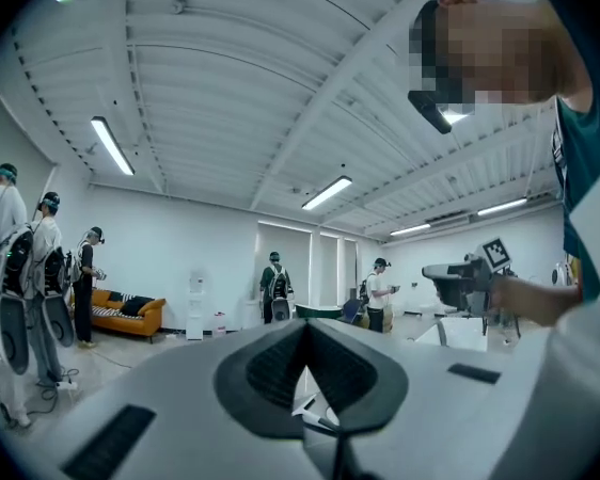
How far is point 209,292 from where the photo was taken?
273.4 centimetres

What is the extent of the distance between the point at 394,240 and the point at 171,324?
258.28 inches

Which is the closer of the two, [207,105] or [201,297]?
[207,105]

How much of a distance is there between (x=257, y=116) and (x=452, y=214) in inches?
193.51

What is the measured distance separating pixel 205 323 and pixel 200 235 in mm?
1694

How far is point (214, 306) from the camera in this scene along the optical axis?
270.3 cm

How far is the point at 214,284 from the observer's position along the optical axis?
280.9 centimetres

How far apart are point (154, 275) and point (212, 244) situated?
49.48 inches

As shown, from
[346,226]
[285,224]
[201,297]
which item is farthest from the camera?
[346,226]

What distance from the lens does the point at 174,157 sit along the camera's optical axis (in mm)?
1890

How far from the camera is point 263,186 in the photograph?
246.7 cm

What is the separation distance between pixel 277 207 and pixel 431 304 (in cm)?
513.2

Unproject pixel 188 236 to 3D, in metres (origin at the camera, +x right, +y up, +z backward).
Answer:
(-2.154, 0.076, -2.768)

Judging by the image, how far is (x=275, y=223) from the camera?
150.54 inches

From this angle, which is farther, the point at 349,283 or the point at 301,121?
the point at 349,283

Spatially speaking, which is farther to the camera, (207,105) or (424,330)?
(424,330)

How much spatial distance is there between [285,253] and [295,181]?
1788 millimetres

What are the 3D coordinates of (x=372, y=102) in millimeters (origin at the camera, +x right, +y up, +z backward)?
(685, 1326, -1194)

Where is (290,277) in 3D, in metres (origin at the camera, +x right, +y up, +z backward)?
(-0.218, -0.905, -3.771)

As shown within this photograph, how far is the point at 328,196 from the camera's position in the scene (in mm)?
2452

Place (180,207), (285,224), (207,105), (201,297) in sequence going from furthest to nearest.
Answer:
1. (285,224)
2. (180,207)
3. (201,297)
4. (207,105)

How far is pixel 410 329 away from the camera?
3.077 meters

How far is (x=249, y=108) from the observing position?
1320mm
